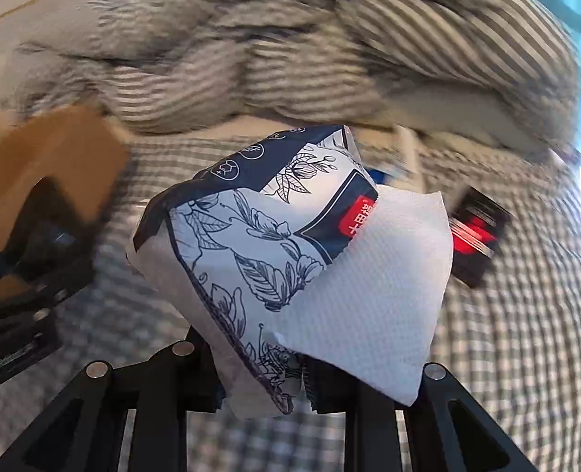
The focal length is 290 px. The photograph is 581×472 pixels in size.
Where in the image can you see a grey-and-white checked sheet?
(545, 350)

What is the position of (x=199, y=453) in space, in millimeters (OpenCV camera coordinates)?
(-67, 176, 173)

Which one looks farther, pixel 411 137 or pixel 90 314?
pixel 411 137

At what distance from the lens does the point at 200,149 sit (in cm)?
40.8

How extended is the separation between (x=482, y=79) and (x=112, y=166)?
1.532 ft

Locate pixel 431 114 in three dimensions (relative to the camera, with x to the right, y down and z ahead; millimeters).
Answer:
(213, -175, 361)

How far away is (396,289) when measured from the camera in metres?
0.074

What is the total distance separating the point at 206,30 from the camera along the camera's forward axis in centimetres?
35.7

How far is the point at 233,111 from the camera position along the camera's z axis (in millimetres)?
471

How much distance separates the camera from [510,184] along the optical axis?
32.0 cm

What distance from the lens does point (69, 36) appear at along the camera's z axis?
373 mm

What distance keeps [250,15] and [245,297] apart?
43.8 centimetres

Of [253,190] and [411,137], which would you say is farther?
[411,137]

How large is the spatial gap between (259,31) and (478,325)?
48.4 centimetres

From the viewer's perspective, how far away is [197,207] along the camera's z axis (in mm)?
65

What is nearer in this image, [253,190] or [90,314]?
[253,190]

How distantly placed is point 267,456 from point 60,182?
34.2cm

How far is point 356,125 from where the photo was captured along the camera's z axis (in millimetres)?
450
